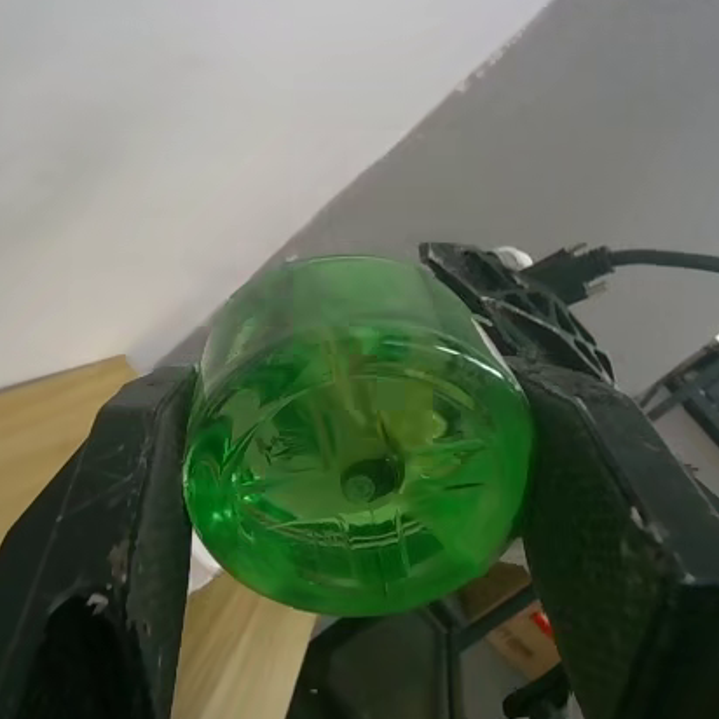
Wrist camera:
Not the length, the width: how wide is the green liquid bottle?
Answer:
4.1 cm
depth of the green liquid bottle
Answer:
8.3 cm
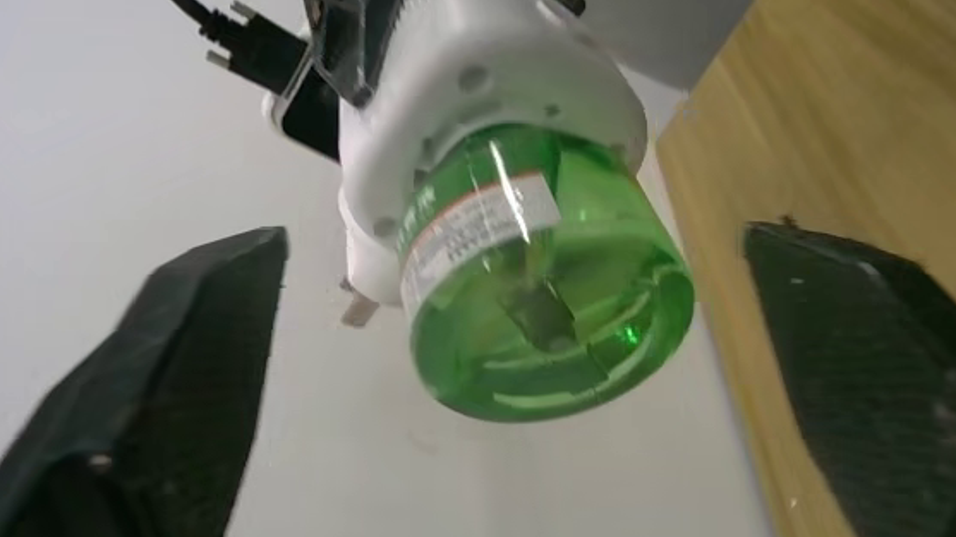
Not the length, the width: how wide is the small green bottle?
Answer:
4.1 cm
depth of the small green bottle
Answer:
9.5 cm
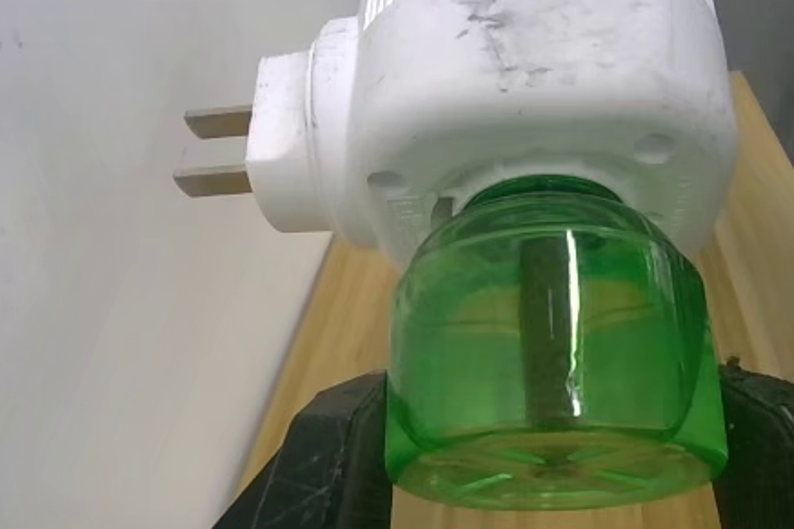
depth of the small green bottle
Answer:
7.4 cm
